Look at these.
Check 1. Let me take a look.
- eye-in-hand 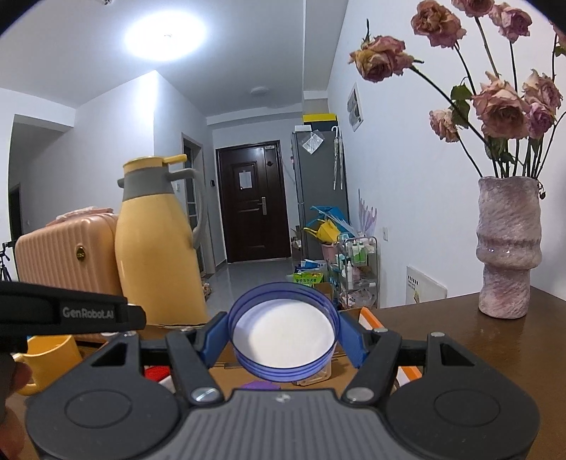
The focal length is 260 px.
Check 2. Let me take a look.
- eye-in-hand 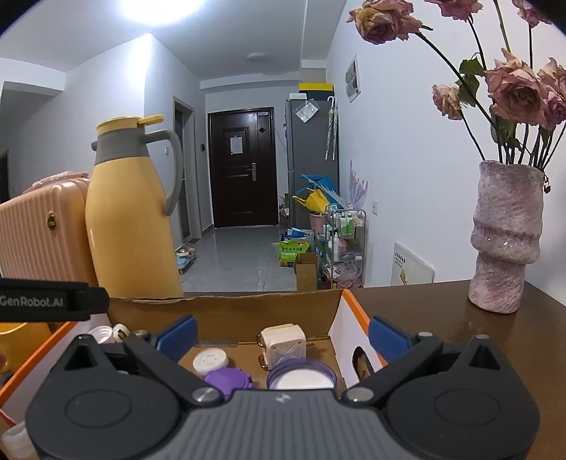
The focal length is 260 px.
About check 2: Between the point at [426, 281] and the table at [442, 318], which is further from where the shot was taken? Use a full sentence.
Measured from the camera, the farther of the table at [442, 318] and the point at [426, 281] is the point at [426, 281].
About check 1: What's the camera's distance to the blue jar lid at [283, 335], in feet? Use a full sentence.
The camera's distance to the blue jar lid at [283, 335] comes out to 0.5 feet.
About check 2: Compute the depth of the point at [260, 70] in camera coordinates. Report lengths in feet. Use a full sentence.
The estimated depth of the point at [260, 70] from the camera is 11.7 feet.
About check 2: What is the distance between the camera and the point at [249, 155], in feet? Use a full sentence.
In camera coordinates, the point at [249, 155] has a depth of 14.2 feet.
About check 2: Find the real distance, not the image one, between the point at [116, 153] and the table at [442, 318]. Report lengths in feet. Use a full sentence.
The point at [116, 153] and the table at [442, 318] sit about 1.8 feet from each other.
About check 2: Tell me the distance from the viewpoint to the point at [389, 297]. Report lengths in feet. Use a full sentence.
The estimated depth of the point at [389, 297] from the camera is 1.4 feet.
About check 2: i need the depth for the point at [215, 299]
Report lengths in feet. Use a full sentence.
The depth of the point at [215, 299] is 1.0 feet.
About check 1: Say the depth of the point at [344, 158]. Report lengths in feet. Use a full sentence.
The depth of the point at [344, 158] is 9.0 feet.
